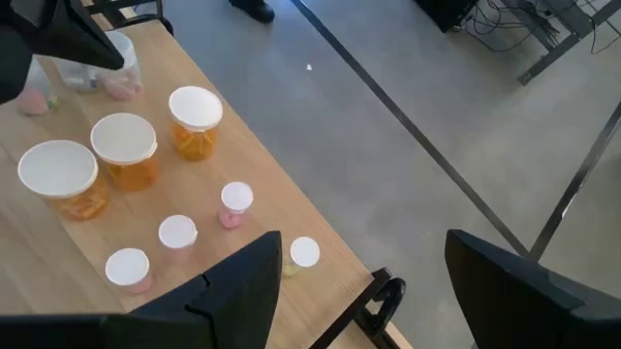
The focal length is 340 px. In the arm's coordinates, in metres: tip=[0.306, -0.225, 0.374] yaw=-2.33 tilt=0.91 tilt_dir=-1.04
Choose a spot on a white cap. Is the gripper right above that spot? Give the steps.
White cap: pixel (58, 166)
Spot straight below the gripper: (260, 324)
Offset right in the image ~ -0.167 m
Offset up in the image ~ 0.092 m
Image right, in the arm's axes = (cos(yaw), sin(yaw)) = (cos(-2.33), sin(-2.33)) = (-0.688, -0.725)
Image up, in the arm's axes = (-sin(yaw), cos(yaw)) = (0.725, -0.688)
Move = offset right * image right + offset up * image up = -0.167 * (-0.688, -0.725) + 0.092 * (0.725, -0.688) = (0.182, 0.058) m
New position = tip + move = (0.306, -0.225) + (0.182, 0.058) = (0.488, -0.167) m
Distance to move = sqrt(0.182**2 + 0.058**2) = 0.191 m
Lined up (within 0.02 m)? 0.191 >= 0.02, so no
